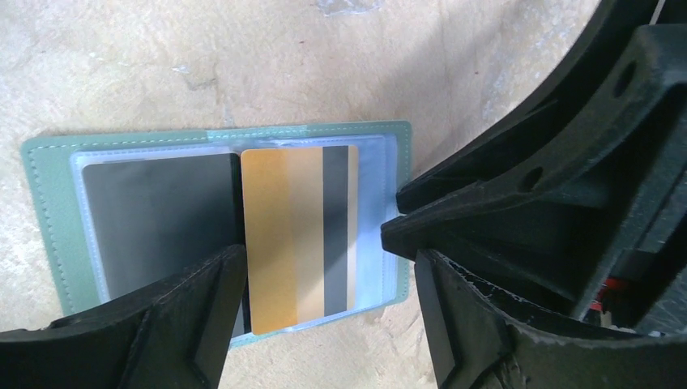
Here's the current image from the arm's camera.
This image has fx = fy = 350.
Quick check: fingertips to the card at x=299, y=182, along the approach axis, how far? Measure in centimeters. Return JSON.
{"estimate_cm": 3.3}

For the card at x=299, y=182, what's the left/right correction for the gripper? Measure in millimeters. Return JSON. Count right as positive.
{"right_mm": -16}

